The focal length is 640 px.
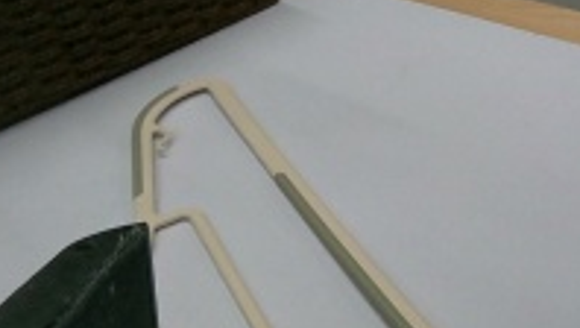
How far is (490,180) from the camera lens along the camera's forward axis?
0.33m

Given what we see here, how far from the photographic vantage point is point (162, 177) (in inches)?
14.89

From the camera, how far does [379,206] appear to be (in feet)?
1.08

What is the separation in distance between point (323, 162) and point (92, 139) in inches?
6.20

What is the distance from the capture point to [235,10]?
0.53 m

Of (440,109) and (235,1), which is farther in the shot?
(235,1)

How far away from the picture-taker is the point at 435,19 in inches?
19.81

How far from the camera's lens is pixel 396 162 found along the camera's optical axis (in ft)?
1.17

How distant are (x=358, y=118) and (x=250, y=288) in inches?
5.89

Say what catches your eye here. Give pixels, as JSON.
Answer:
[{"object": "hanger", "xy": [358, 291]}]

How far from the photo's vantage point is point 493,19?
0.53 metres

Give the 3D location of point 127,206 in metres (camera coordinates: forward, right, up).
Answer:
(0.360, -0.089, -0.024)

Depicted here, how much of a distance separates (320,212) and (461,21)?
24.4 cm

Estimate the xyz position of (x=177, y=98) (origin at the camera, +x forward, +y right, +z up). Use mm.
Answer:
(446, -75, 44)

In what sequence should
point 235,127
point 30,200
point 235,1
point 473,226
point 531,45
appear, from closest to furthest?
point 473,226 → point 30,200 → point 235,127 → point 531,45 → point 235,1

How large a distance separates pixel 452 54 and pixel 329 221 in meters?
0.19

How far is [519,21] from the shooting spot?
52.0 centimetres

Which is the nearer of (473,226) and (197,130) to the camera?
(473,226)
